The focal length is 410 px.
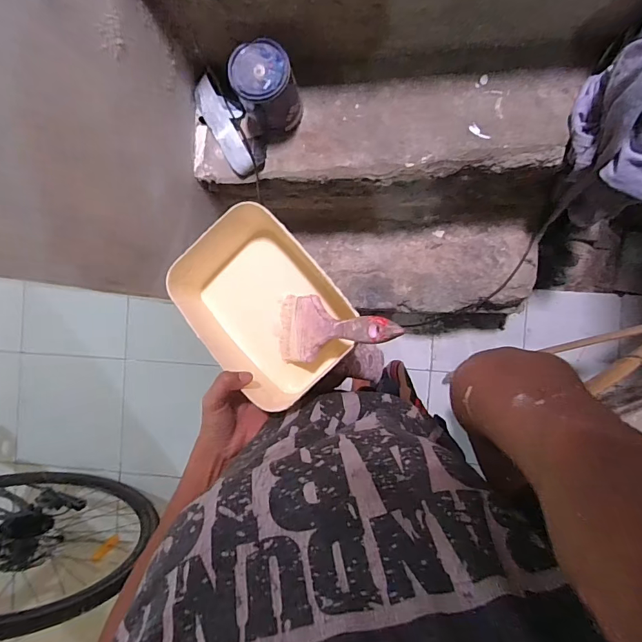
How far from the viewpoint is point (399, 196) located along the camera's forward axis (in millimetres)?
1040

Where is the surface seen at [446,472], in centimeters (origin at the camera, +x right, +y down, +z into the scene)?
(7.7, 9.3, 24.4)

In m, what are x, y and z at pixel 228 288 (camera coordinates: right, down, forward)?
(-0.286, -0.100, 1.283)

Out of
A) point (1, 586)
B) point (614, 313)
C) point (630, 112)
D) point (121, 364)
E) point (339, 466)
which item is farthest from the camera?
point (121, 364)

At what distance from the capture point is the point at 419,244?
112.5 centimetres

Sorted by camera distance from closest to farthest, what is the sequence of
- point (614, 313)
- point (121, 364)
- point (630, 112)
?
point (630, 112)
point (614, 313)
point (121, 364)

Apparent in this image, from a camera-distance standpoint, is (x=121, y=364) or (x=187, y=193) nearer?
(x=187, y=193)

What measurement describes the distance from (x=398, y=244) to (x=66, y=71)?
804 mm

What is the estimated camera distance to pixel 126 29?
0.633 meters

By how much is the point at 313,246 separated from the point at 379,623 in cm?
104.6

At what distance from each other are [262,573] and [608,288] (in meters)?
1.452

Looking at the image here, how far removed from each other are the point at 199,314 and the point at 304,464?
25.2 cm

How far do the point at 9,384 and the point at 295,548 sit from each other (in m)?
1.801

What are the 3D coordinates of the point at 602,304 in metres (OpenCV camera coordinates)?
(0.926, -0.053, 1.312)

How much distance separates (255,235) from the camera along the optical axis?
47.4 centimetres

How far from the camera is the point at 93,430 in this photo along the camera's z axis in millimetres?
1532

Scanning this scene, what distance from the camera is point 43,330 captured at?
61.55 inches

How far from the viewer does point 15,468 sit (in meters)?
1.497

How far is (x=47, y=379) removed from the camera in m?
1.573

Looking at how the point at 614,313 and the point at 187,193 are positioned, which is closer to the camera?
the point at 187,193

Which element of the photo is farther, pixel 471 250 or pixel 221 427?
pixel 471 250

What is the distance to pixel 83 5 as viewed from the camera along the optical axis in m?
0.549

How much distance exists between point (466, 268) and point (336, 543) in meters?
1.000
